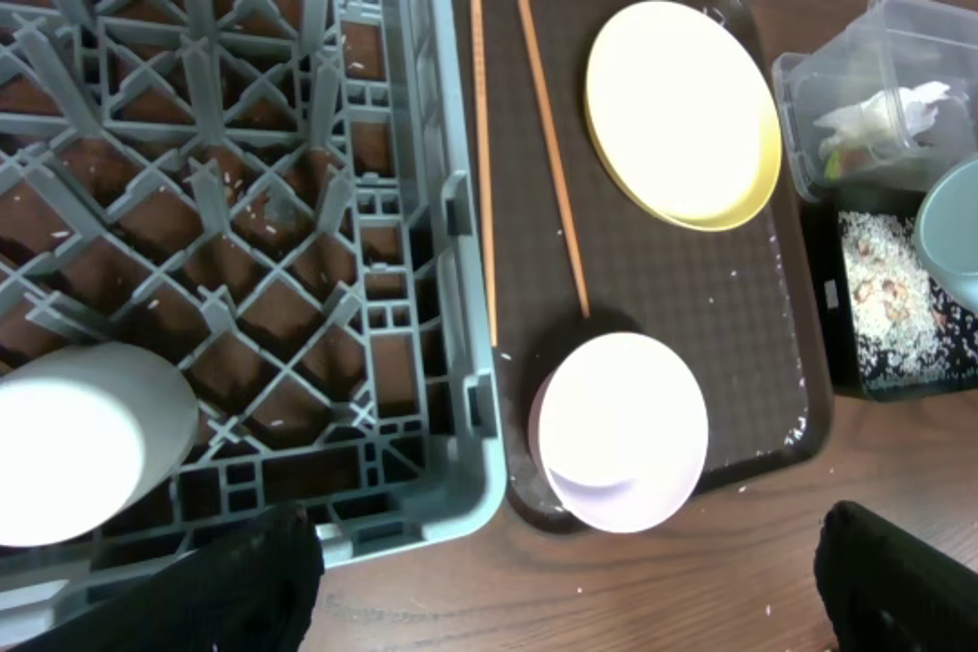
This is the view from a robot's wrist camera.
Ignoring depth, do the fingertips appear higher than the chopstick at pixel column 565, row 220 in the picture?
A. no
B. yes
A
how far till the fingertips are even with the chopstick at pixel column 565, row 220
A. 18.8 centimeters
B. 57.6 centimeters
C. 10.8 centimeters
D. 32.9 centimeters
D
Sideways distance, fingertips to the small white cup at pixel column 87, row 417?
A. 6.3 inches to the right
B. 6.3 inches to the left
B
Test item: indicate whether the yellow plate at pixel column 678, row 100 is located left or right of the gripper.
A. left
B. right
B
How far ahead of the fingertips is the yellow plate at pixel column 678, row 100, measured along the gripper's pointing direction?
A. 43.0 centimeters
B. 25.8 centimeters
A
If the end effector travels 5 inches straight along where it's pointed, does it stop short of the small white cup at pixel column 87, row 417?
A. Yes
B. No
B
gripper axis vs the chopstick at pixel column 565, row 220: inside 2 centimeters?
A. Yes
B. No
B
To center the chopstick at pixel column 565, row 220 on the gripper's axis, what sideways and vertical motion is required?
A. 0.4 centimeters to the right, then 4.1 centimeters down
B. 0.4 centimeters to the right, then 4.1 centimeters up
A
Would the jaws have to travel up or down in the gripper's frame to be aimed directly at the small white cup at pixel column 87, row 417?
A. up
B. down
B
